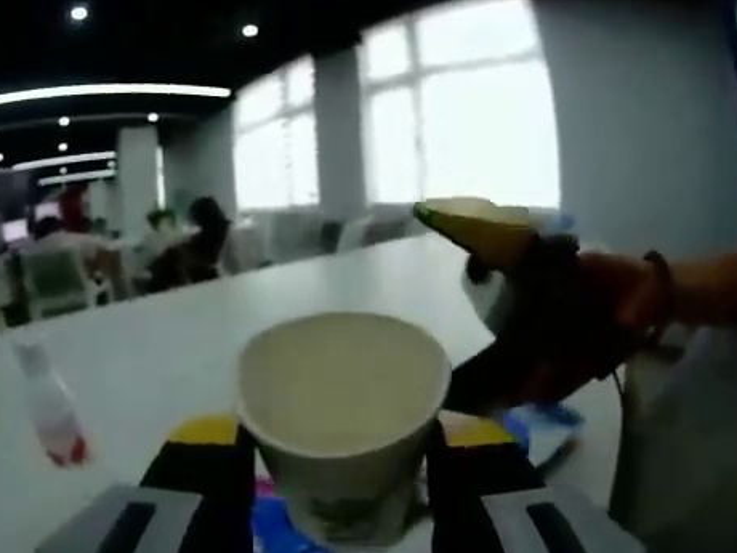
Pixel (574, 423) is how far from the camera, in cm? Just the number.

30.3

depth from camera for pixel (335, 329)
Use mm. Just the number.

114

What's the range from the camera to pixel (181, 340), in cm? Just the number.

60.1

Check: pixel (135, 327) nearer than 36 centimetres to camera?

Nope

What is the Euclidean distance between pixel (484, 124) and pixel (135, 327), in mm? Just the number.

2505

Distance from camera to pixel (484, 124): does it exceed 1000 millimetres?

Yep

